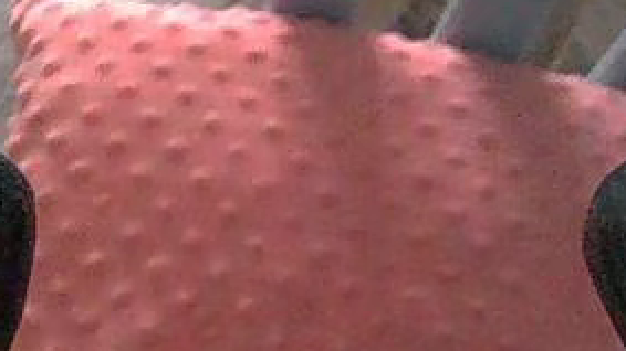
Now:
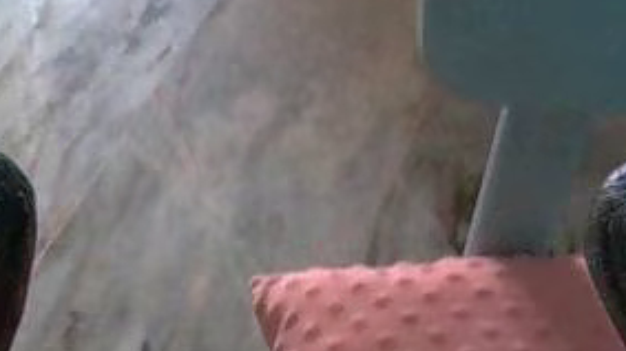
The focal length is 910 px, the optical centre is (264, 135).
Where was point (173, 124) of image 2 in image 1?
out of view
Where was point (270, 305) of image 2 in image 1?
[24, 27]
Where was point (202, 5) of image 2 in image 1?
out of view
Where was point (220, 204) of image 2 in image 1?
out of view
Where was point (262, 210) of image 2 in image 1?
out of view
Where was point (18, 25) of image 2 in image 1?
out of view
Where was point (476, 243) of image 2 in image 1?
out of view
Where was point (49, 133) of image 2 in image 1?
out of view
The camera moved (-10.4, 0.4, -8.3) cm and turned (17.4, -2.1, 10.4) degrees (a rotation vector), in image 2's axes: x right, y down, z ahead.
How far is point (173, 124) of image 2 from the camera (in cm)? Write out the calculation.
Match in image 1: out of view, so can't triangulate
Depth by eye ≈ 105.0 cm
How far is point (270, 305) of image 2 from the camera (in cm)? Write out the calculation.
Match in image 1: (24, 27)
Lens distortion: small
With the camera's turn undone = (24, 27) rotated by (-17.4, 2.1, -10.4) degrees = (65, 347)
Shift in x = 65 − 270 = -205 px
Pixels from centre = 65 − 264 = -199 px
Depth = (focal length × move right − pixels from centre × move ahead) / shift = (910 × (-10.4) − (-199) × (-8.3)) / (-205) = (-9464 − 1651.7) / (-205) = -11115.7 / (-205) = 54.2 cm
